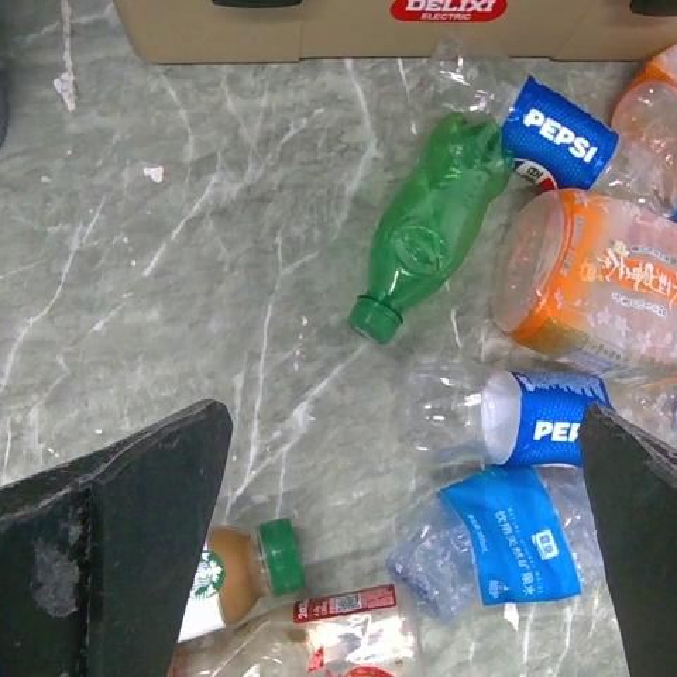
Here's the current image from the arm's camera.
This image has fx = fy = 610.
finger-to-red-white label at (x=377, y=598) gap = 217 mm.
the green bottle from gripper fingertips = 244 mm.
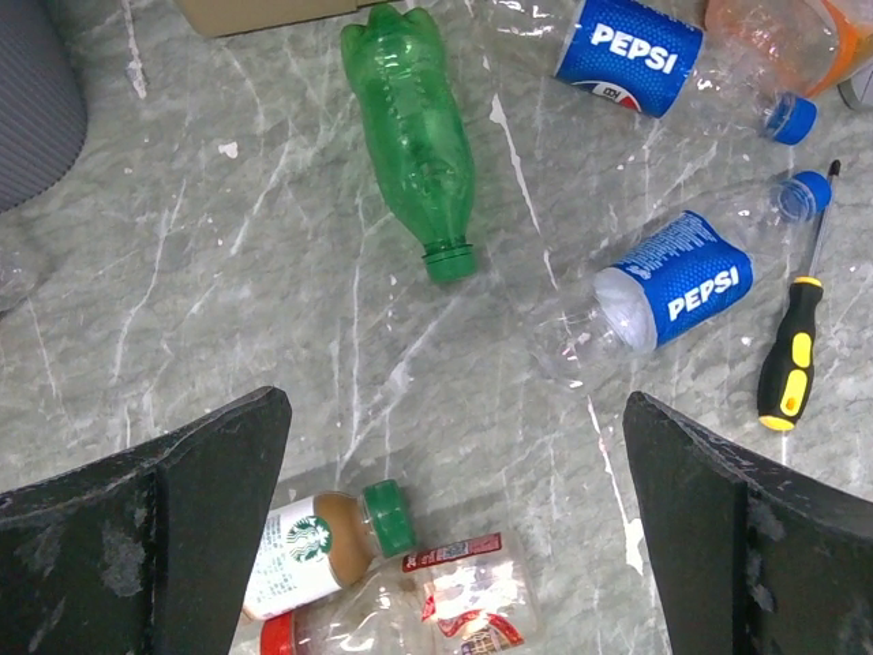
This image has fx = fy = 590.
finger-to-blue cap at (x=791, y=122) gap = 353 mm.
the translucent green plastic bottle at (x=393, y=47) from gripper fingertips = 258 mm.
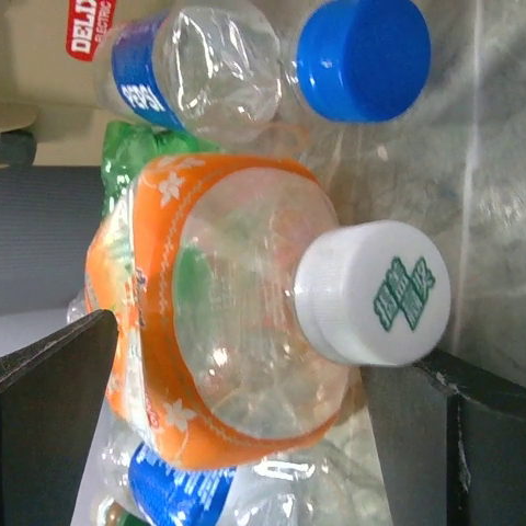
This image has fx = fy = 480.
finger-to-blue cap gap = 86 mm.
